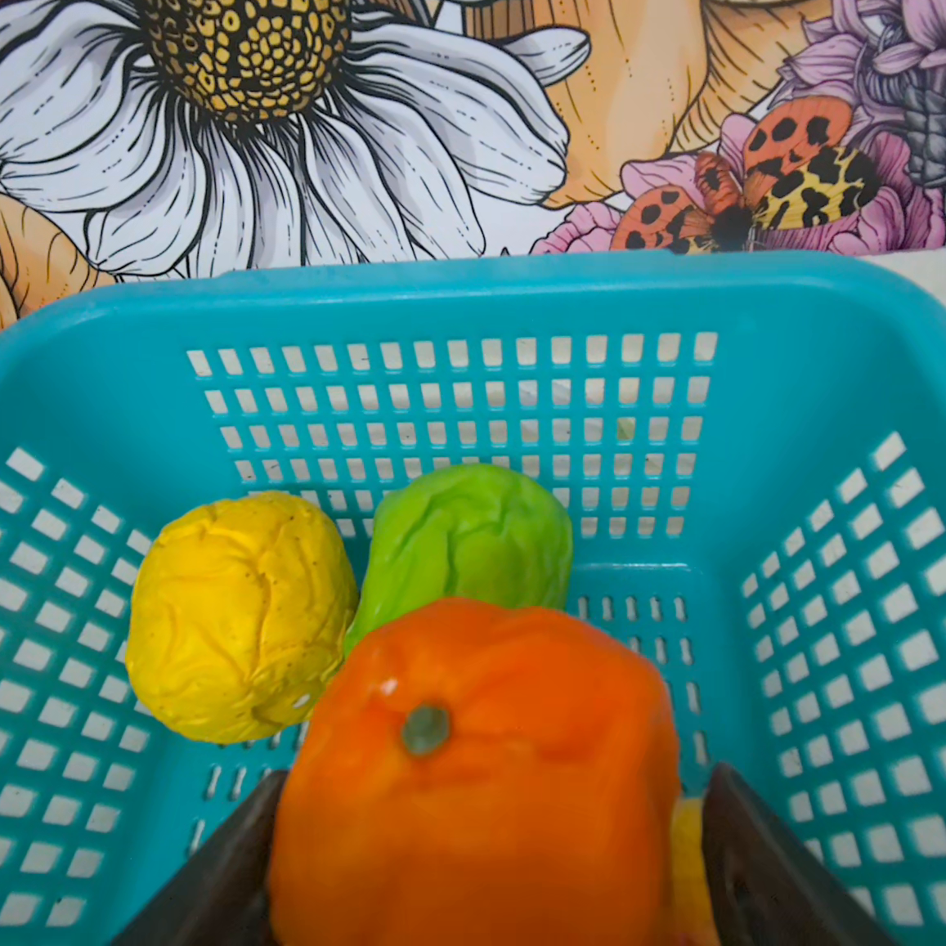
Input: Which side of the image centre is crowded by the yellow fruit at (246,586), right or left?
Output: left
Input: Sorting objects by depth in ascending order, with depth measured from the camera, which comes last, the yellow fruit at (246,586) or the round orange toy fruit at (480,794)?
Output: the yellow fruit
Input: Setting something down next to the yellow fruit at (246,586) but not between the yellow fruit at (246,586) and the round orange toy fruit at (480,794), which side of the yellow fruit at (246,586) should it go, left or right?
Output: left
Input: If a sonar at the camera pinged, whose echo would come back last, the round orange toy fruit at (480,794) or the yellow fruit at (246,586)?
Output: the yellow fruit
